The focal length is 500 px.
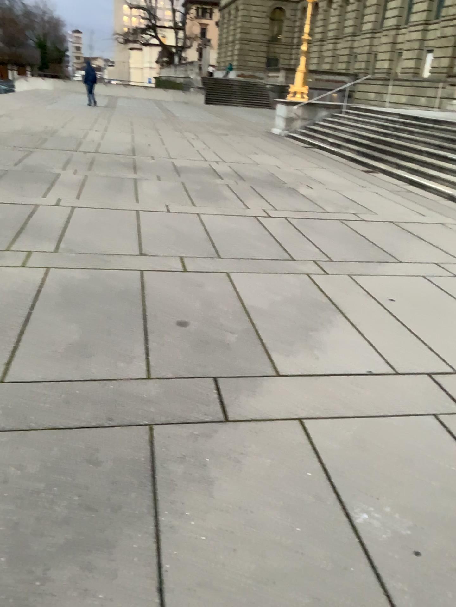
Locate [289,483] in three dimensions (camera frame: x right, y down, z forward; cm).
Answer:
(26, 78, 211)

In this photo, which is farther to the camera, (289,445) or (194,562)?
(289,445)

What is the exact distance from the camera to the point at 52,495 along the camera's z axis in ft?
6.33

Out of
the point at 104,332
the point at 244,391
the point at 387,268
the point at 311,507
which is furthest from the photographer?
the point at 387,268

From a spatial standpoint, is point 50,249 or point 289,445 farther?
point 50,249

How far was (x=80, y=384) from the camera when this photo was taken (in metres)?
2.65

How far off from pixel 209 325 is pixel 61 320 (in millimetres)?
967

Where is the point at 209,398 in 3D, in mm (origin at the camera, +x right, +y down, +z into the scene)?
(-95, 533, 2637)

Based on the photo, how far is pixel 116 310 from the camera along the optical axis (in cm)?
349

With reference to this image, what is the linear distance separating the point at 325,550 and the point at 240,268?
2.96 metres

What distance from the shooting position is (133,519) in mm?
1861

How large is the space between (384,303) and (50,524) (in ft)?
9.97

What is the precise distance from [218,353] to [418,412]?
1.17m

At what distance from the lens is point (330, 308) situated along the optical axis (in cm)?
386

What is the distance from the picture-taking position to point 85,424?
92.2 inches

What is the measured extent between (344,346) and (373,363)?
0.24 m

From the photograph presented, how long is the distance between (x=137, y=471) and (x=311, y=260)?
126 inches

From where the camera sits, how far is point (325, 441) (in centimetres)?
239

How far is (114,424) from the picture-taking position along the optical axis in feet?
7.76

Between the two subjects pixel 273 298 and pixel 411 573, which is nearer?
pixel 411 573

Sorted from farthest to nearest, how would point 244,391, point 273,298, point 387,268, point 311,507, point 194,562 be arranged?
point 387,268 → point 273,298 → point 244,391 → point 311,507 → point 194,562

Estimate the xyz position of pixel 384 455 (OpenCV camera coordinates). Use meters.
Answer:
(0.73, 0.74, 2.33)

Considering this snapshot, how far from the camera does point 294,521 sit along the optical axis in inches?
75.7
